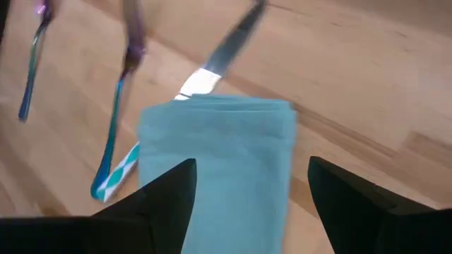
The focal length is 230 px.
What left-right shift would put the TCP in line with the knife near (200, 84)? Say it as you would aloud.
left by three centimetres
tell me up or down in the wrist image to point at the knife near (200, 84)
up
Quick check: fingertips to the knife near (200, 84), along the approach axis, how far? Say it as you would aloud.
eight centimetres
